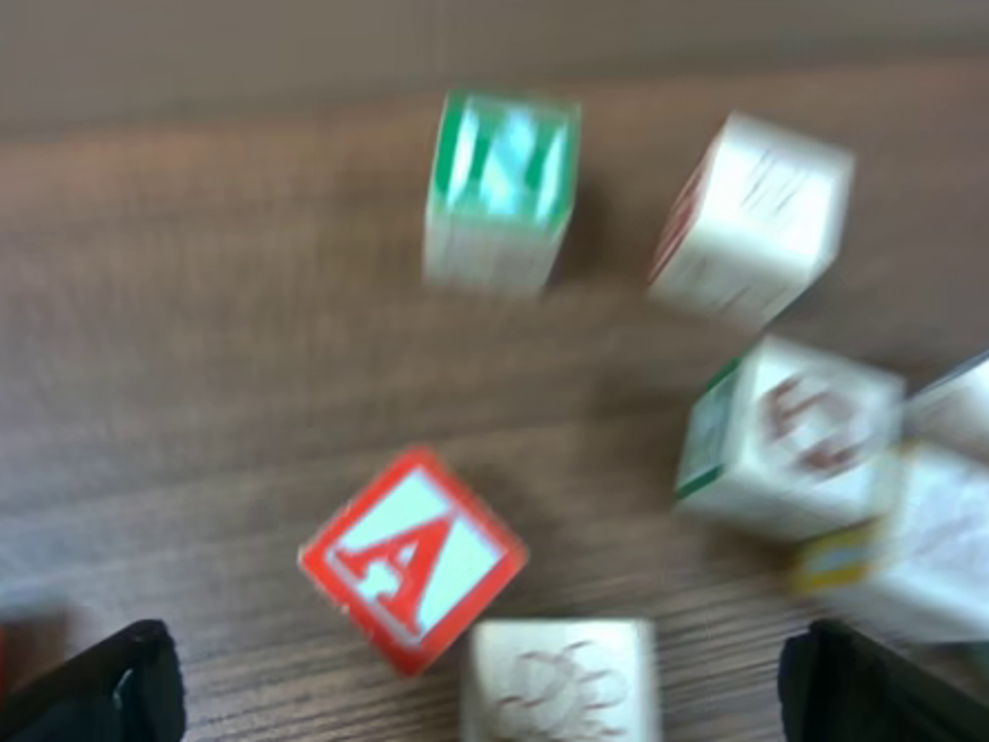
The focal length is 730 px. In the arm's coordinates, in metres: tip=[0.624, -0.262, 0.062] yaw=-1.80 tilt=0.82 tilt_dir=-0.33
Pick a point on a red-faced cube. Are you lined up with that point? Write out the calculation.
Red-faced cube: at (415, 555)
Where the gripper would land if it went straight down: (467, 663)
Gap right in the image ≈ -0.009 m
Gap up in the image ≈ 0.018 m
Image right, in the arm's axes = (cos(yaw), sin(yaw)) = (cos(-1.80), sin(-1.80)) = (-0.227, -0.974)
Image up, in the arm's axes = (-sin(yaw), cos(yaw)) = (0.974, -0.227)
Move = gap right × image right + gap up × image up = -0.009 × (-0.227, -0.974) + 0.018 × (0.974, -0.227) = (0.020, 0.005) m
New position = tip + move = (0.624, -0.262) + (0.020, 0.005) = (0.644, -0.257) m
Length of the move = √(0.020² + 0.005²) = 0.021 m
Lined up (within 0.02 m)? 0.021 ≥ 0.02, so no
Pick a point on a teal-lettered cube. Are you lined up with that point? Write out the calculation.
Teal-lettered cube: at (504, 163)
Where the gripper would land if it went straight down: (467, 663)
Gap right in the image ≈ 0.007 m
Gap up in the image ≈ 0.107 m
Image right, in the arm's axes = (cos(yaw), sin(yaw)) = (cos(-1.80), sin(-1.80)) = (-0.227, -0.974)
Image up, in the arm's axes = (-sin(yaw), cos(yaw)) = (0.974, -0.227)
Move = gap right × image right + gap up × image up = 0.007 × (-0.227, -0.974) + 0.107 × (0.974, -0.227) = (0.103, -0.031) m
New position = tip + move = (0.624, -0.262) + (0.103, -0.031) = (0.727, -0.293) m
Length of the move = √(0.103² + (-0.031)²) = 0.108 m
Lined up (within 0.02 m)? 0.108 ≥ 0.02, so no
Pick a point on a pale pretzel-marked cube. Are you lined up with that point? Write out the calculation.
Pale pretzel-marked cube: at (787, 457)
Where the gripper would land if it went straight down: (467, 663)
Gap right in the image ≈ 0.063 m
Gap up in the image ≈ 0.039 m
Image right, in the arm's axes = (cos(yaw), sin(yaw)) = (cos(-1.80), sin(-1.80)) = (-0.227, -0.974)
Image up, in the arm's axes = (-sin(yaw), cos(yaw)) = (0.974, -0.227)
Move = gap right × image right + gap up × image up = 0.063 × (-0.227, -0.974) + 0.039 × (0.974, -0.227) = (0.024, -0.070) m
New position = tip + move = (0.624, -0.262) + (0.024, -0.070) = (0.648, -0.332) m
Length of the move = √(0.024² + (-0.070)²) = 0.074 m
Lined up (within 0.02 m)? 0.074 ≥ 0.02, so no
